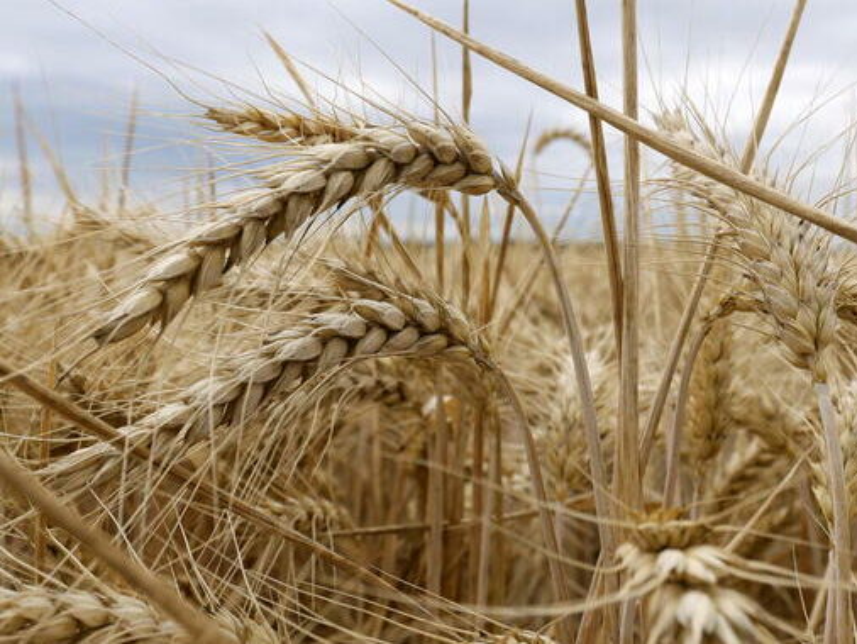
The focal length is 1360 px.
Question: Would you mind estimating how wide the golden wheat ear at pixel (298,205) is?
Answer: 1.2cm

